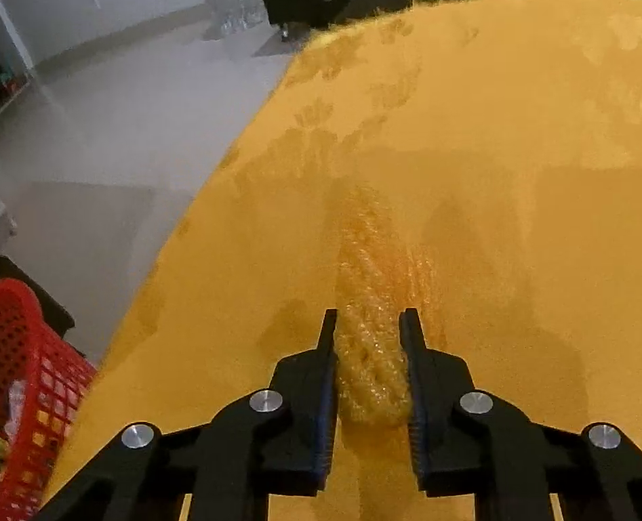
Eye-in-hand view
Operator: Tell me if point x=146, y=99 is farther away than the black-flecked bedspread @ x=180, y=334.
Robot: I don't see the black-flecked bedspread anywhere in the frame.
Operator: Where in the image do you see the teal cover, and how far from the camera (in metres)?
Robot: I don't see a teal cover.
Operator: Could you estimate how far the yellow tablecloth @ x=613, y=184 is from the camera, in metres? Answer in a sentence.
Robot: It's 0.17 m away.
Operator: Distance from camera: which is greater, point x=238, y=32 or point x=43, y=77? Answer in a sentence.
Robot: Point x=43, y=77, it's more distant.
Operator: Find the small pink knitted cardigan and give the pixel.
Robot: I'd need a view that shows the small pink knitted cardigan, and this one doesn't.
